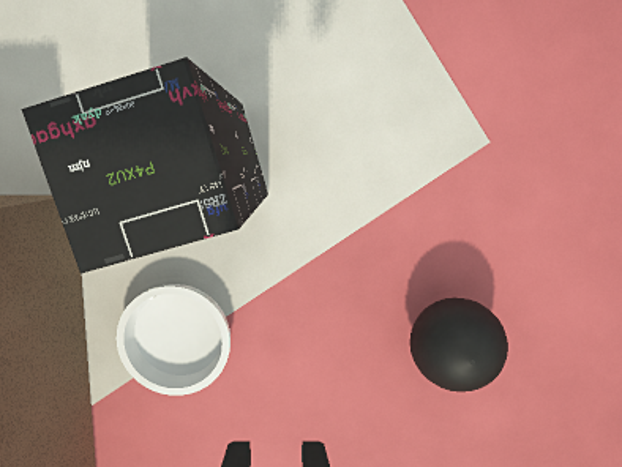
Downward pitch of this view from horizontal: 81°
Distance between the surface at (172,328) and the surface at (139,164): 14.6 cm
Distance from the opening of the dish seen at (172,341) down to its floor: 1.1 cm
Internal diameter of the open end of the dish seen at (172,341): 4.8 cm
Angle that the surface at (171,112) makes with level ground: 0°
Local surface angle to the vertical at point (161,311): 90°
